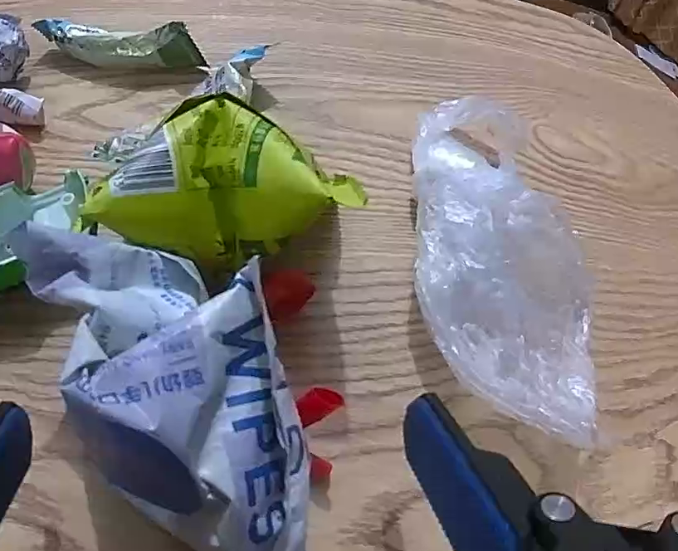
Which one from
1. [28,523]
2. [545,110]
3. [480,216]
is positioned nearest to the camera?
[28,523]

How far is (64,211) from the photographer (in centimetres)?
15.1

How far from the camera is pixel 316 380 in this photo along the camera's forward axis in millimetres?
158

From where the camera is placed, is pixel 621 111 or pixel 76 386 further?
pixel 621 111

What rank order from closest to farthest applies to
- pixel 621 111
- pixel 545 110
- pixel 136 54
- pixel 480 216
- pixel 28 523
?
pixel 28 523, pixel 480 216, pixel 136 54, pixel 545 110, pixel 621 111

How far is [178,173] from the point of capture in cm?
13.1

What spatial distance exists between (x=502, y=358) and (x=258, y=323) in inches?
3.30

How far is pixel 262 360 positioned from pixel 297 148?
2.32 inches

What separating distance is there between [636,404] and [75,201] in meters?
0.222

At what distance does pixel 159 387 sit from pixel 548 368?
132 millimetres

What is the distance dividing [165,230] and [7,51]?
0.554ft

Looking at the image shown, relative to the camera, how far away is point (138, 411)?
9.0 cm

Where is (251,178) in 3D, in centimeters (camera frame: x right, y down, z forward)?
(-2.3, -2.6, 13.3)

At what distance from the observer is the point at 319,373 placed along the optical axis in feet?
0.522

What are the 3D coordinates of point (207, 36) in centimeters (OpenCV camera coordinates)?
(-7.1, -14.0, 26.6)

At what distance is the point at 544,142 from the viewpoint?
0.257 meters

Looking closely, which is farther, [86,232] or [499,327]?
[499,327]

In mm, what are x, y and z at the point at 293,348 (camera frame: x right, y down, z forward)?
(-14, 23, 163)

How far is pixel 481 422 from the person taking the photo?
15.9 cm

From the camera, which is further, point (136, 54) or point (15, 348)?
point (136, 54)

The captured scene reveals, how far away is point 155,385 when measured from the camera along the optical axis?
0.308ft

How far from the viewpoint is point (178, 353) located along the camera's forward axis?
0.323ft

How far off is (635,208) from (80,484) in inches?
11.05
